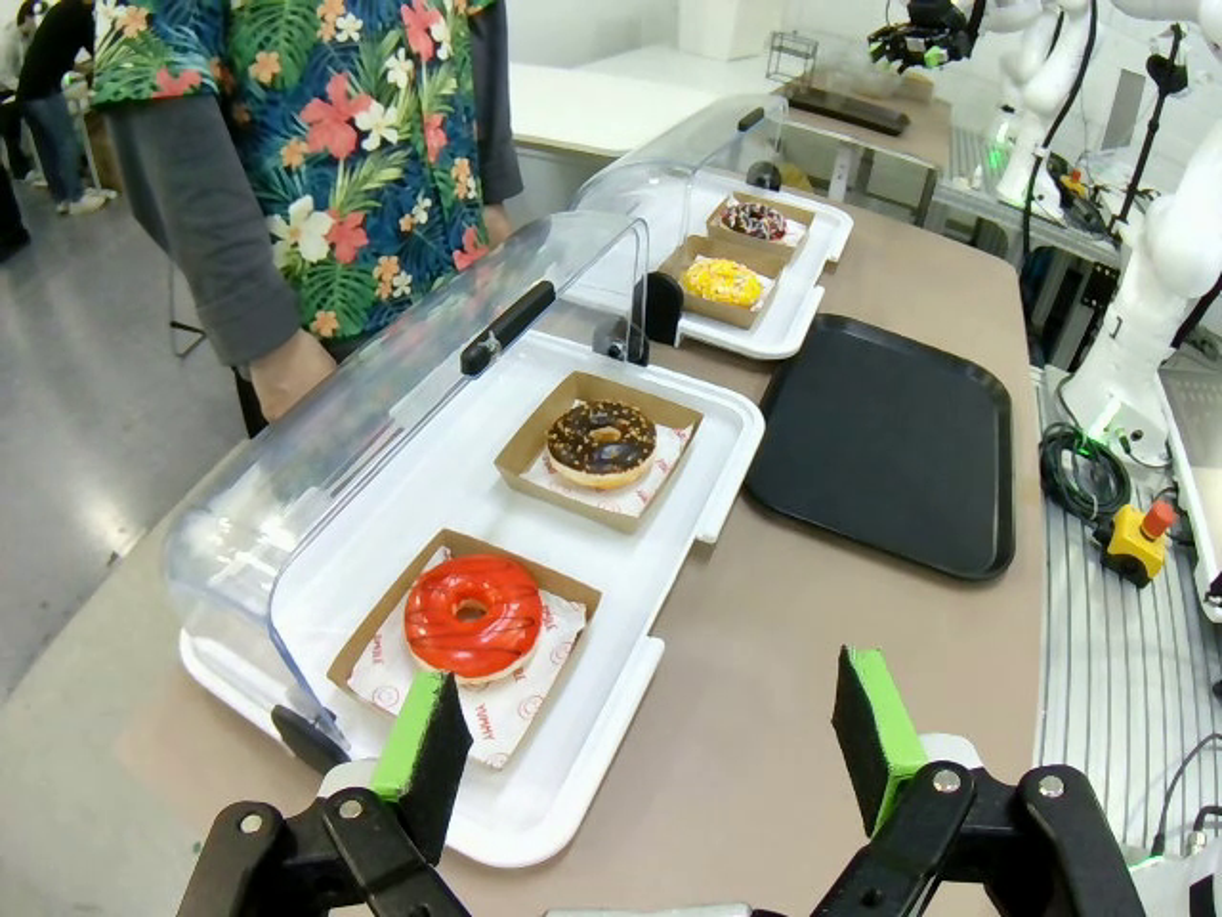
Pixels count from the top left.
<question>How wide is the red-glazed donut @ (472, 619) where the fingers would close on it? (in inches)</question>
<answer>3.6 in.</answer>
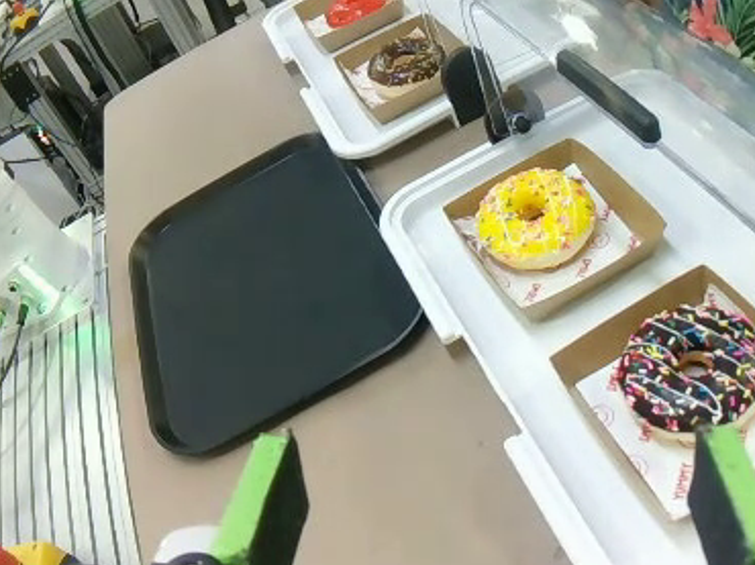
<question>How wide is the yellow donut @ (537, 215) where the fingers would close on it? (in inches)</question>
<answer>3.6 in.</answer>
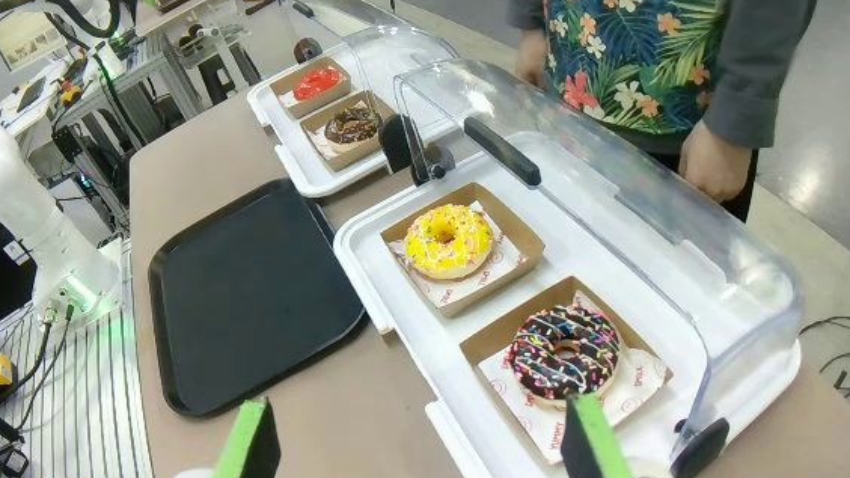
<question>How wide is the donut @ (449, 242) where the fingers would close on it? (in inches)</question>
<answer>3.7 in.</answer>
